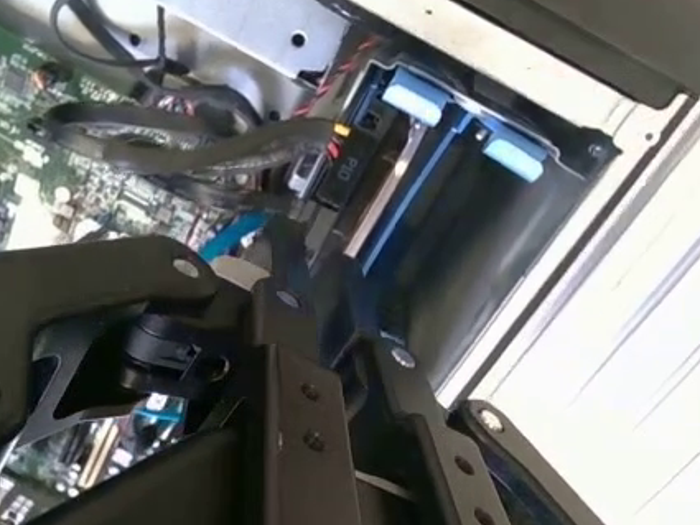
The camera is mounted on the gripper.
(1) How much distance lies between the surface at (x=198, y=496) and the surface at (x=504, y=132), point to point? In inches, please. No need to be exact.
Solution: Roughly 5 inches.
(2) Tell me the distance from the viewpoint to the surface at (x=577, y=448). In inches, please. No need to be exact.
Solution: Maybe 16 inches.
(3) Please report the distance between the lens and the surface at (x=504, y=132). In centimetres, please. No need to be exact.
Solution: That's 18 centimetres.
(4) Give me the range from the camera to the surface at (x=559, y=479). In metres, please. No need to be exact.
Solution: Estimated at 0.11 metres.
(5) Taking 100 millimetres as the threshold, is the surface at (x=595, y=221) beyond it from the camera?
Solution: yes
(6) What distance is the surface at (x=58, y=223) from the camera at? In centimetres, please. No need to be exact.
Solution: 36 centimetres from the camera.
